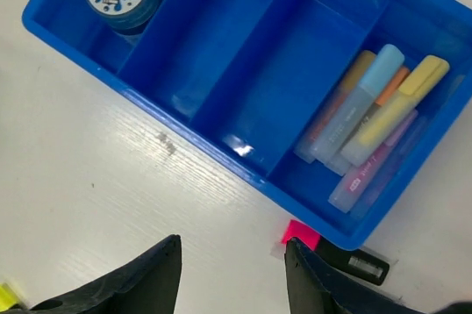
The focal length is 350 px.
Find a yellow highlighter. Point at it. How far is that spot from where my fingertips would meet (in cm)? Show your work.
Where the fingertips would meet: pixel (231, 243), depth ≈ 14.9 cm
Yellow highlighter: pixel (433, 67), depth ≈ 29.2 cm
Ahead = object depth − fingertip depth = 29.2 − 14.9 = 14.3 cm
Right of the fingertips ≈ 16.7 cm
Down from the fingertips ≈ -13.2 cm
Total distance = √(ahead² + right² + down²) = √(14.3² + 16.7² + (-13.2)²) = 25.6 cm
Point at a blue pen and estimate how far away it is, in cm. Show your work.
Position in the image: (390, 59)
Edges: (318, 159), (397, 48)
Size in pixels = √((397 − 318)² + (159 − 48)²) = 136 px
Real size ≈ 11.7 cm
Depth = focal length × real size ÷ size in pixels = 350 × 11.7 ÷ 136 = 30.1 cm
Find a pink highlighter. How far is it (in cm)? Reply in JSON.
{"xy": [355, 181], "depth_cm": 32.2}
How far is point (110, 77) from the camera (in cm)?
28.4
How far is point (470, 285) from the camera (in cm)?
32.7
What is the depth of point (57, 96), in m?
0.383
